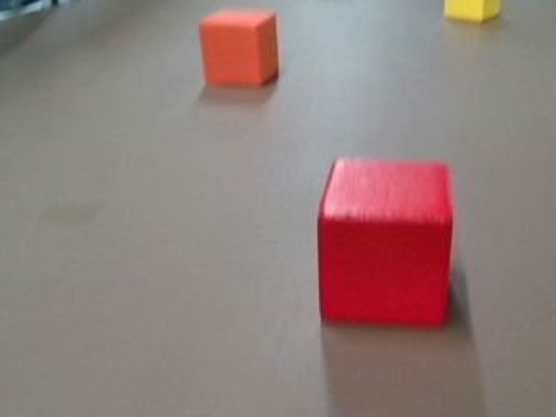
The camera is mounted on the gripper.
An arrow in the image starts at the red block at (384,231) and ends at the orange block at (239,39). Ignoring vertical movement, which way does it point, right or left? left
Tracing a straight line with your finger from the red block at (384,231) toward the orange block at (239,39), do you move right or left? left
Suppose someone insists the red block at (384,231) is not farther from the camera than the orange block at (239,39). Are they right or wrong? right
